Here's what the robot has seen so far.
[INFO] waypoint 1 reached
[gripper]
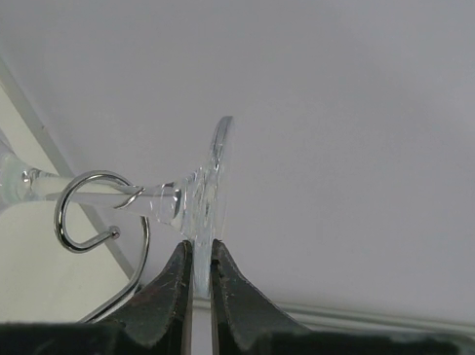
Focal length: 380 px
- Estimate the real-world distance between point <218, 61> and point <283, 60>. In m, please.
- about 0.072 m
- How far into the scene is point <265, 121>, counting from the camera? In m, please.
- about 0.468 m
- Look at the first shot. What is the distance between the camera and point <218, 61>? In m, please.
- about 0.429 m
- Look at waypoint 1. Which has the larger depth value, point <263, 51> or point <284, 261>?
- point <284, 261>
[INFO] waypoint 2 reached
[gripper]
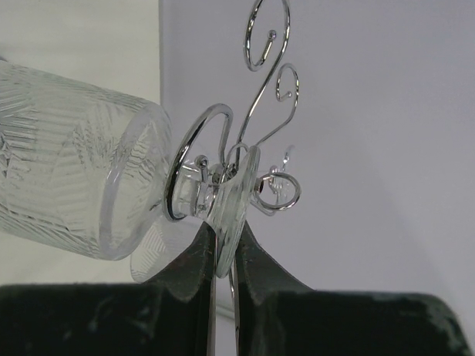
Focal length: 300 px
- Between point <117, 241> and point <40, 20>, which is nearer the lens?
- point <117, 241>
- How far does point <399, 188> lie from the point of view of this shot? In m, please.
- about 0.569 m
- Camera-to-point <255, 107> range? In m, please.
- about 0.605 m
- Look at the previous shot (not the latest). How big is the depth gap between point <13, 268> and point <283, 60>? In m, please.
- about 0.073 m
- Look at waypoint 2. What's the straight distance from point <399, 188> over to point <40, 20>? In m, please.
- about 0.626 m
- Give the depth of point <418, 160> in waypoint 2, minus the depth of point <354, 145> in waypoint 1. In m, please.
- 0.078 m
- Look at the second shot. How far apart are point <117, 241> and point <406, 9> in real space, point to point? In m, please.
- about 0.557 m
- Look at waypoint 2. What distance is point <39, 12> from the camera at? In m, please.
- about 0.373 m
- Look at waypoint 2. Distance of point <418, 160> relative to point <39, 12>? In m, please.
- about 0.620 m
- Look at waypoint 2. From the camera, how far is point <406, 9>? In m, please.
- about 0.474 m
